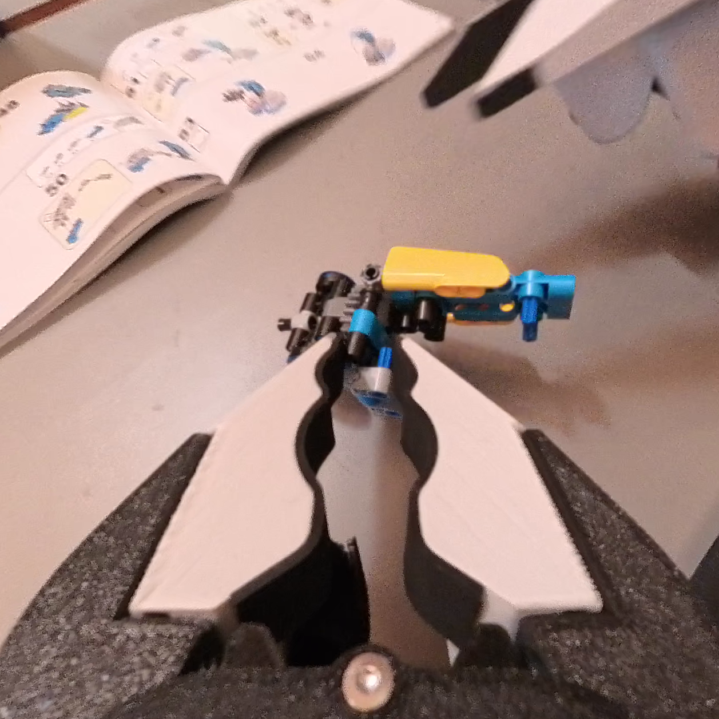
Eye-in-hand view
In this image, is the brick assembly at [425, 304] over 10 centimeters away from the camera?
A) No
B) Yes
B)
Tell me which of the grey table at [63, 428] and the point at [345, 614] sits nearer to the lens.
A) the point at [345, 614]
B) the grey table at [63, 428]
A)
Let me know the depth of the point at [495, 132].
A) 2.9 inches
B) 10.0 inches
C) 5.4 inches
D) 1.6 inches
B)
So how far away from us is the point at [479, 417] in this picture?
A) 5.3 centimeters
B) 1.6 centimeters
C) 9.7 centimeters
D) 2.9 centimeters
C)
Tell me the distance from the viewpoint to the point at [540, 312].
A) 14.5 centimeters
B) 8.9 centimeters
A)
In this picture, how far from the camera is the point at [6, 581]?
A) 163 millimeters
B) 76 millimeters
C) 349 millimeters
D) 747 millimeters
A)
